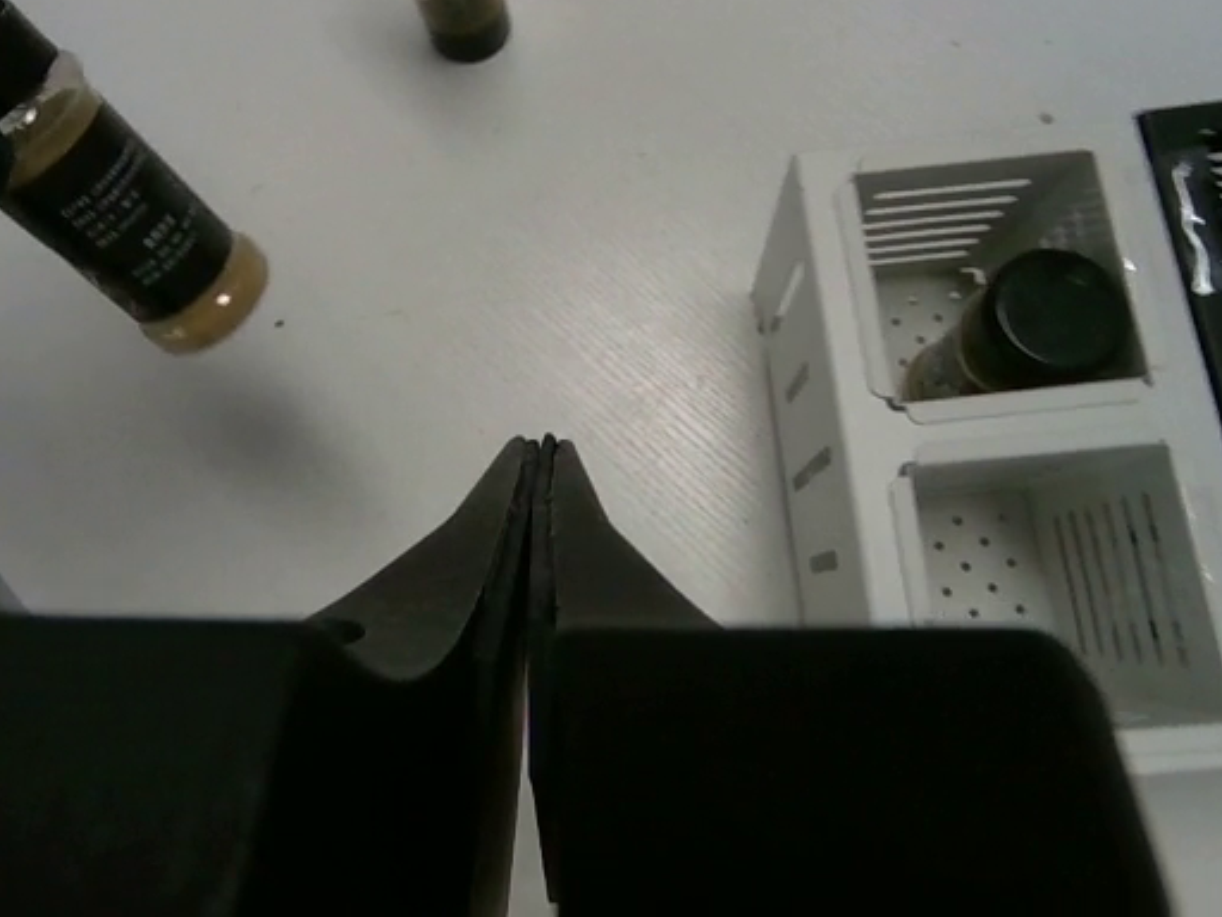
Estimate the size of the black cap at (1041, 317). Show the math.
True size ≈ 4.4 cm
Edge pixels: (970, 328), (1126, 305)
Apparent size = √((1126 − 970)² + (328 − 305)²) = 158 px
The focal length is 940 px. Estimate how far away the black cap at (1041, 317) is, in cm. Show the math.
Depth = focal length × true size / apparent size = 940 × 4.4 / 158 = 26.2 cm
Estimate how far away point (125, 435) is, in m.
0.427
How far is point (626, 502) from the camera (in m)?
0.399
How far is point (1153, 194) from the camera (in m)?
0.282
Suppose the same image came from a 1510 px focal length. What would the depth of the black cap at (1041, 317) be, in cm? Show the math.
Depth = focal length × true size / apparent size = 1510 × 4.4 / 158 = 42.1 cm
